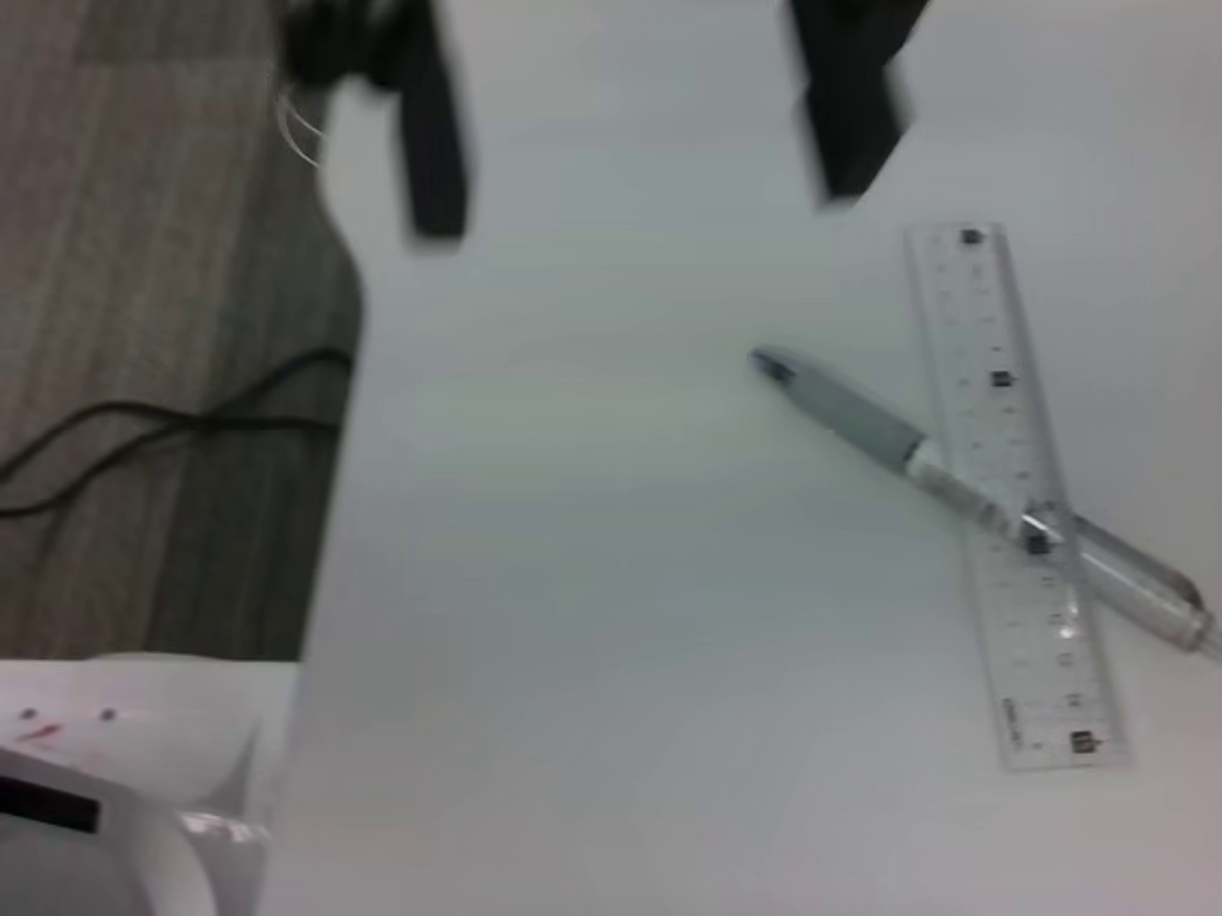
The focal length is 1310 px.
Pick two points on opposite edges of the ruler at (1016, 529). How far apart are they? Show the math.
True size ≈ 15.4 cm
Edge pixels: (952, 227), (1067, 766)
Size in pixels = sqrt((1067 - 952)^2 + (766 - 227)^2) = 551 px
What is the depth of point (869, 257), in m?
0.38
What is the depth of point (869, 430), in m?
0.35
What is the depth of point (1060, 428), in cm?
35.3
